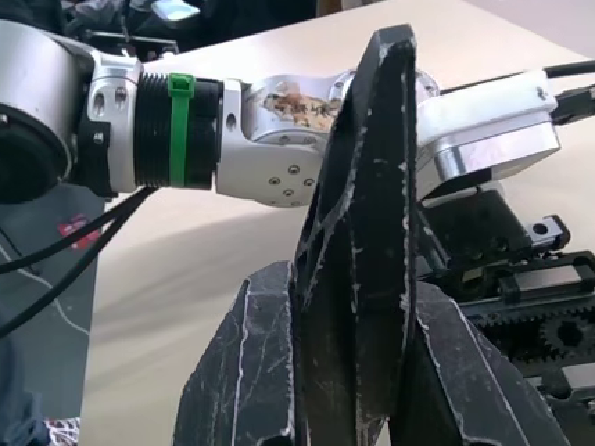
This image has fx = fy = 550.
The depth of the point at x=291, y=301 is 7.6 centimeters.
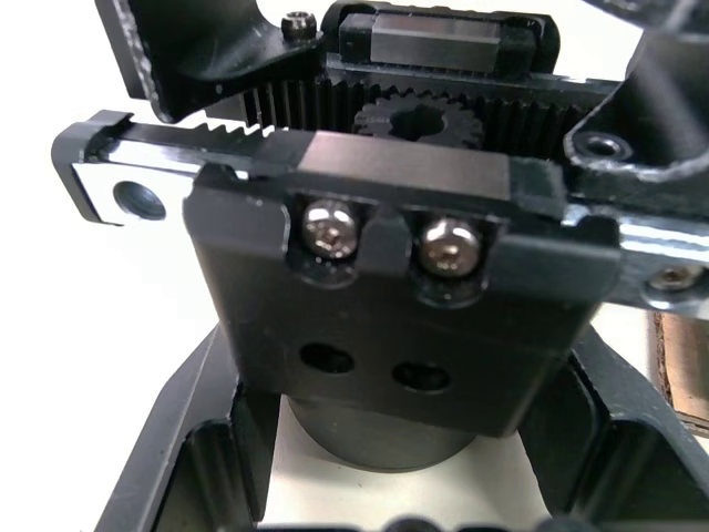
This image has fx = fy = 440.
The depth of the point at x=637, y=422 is 5.5 centimeters.
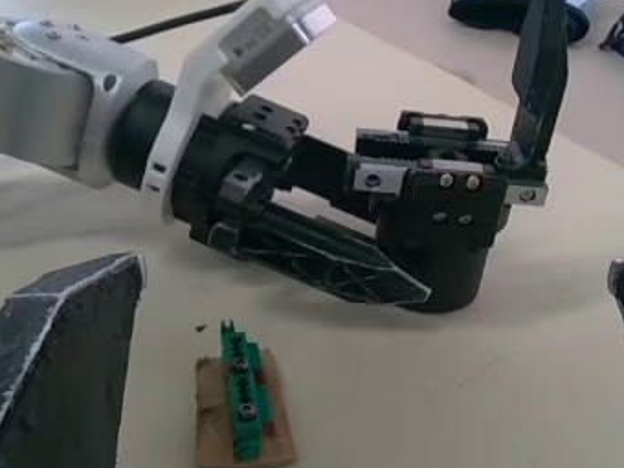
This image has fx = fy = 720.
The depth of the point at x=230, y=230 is 27.5 centimeters.
